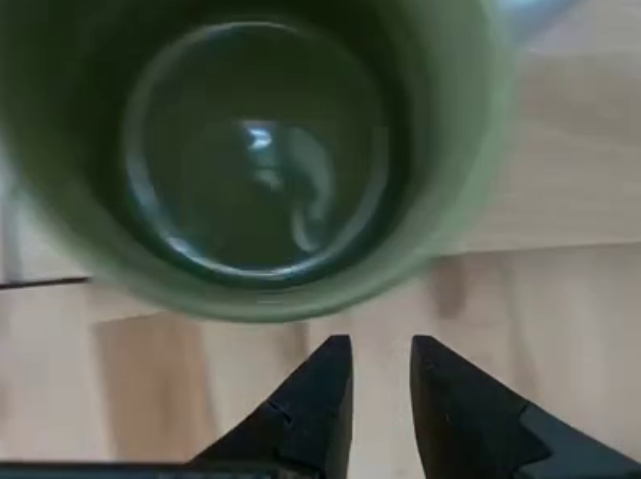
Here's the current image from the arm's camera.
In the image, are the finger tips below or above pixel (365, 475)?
Above.
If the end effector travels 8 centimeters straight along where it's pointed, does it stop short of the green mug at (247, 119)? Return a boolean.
False
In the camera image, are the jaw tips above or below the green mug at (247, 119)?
Below.
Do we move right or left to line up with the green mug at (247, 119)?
Left.
